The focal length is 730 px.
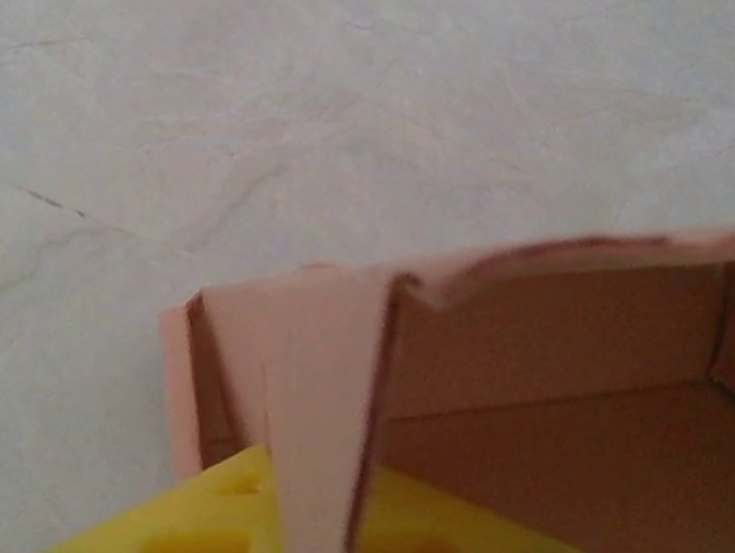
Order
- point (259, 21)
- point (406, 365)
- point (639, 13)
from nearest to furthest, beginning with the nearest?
point (406, 365) < point (259, 21) < point (639, 13)

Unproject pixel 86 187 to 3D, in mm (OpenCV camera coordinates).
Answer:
(-79, -25, 199)

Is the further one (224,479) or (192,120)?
(192,120)

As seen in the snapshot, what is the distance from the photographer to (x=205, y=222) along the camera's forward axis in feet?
0.667

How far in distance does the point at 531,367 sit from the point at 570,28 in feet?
0.501

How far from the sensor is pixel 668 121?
0.264m

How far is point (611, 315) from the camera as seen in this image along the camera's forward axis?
0.180 metres

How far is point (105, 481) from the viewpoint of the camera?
16.8cm

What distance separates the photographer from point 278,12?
0.804 ft

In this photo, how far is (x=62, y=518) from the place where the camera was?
0.163 metres

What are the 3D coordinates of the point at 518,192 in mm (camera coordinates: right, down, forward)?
(47, -27, 234)

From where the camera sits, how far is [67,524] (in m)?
0.163

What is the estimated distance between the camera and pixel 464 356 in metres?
0.173

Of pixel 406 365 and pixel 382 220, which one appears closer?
pixel 406 365

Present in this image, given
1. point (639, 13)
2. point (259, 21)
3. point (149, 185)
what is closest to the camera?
point (149, 185)

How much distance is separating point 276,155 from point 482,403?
9.4 centimetres

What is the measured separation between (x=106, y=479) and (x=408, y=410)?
0.237ft

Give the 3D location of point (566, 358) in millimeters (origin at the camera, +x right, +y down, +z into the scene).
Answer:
(47, 19, 182)

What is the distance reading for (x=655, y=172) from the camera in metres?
0.252

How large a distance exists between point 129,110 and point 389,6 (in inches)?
4.08

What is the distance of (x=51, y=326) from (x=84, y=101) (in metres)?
0.073

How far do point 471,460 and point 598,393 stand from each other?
0.041 meters

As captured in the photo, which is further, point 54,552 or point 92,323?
point 92,323
